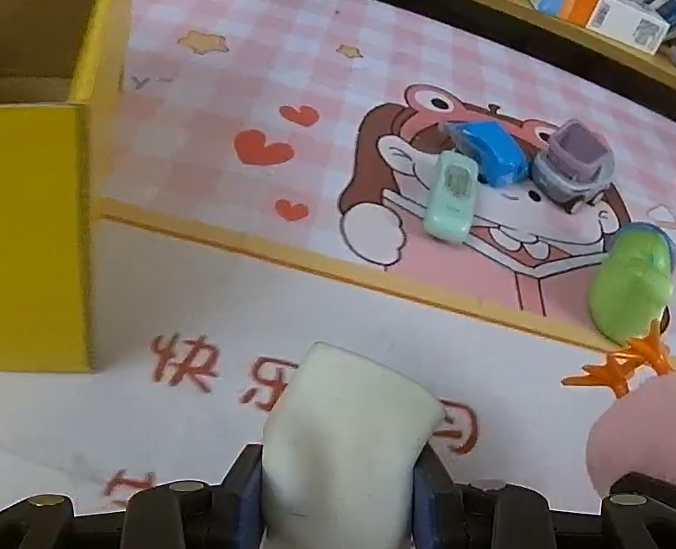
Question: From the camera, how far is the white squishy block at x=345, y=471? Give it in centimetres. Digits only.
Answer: 13.0

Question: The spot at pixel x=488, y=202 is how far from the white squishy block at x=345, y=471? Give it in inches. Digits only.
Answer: 11.0

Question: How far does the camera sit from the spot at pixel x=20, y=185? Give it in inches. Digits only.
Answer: 6.3

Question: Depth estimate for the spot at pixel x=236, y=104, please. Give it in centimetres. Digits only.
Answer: 38.0

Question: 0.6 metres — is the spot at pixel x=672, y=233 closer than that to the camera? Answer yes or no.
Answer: Yes.

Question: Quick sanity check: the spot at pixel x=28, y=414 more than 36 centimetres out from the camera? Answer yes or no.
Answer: No.

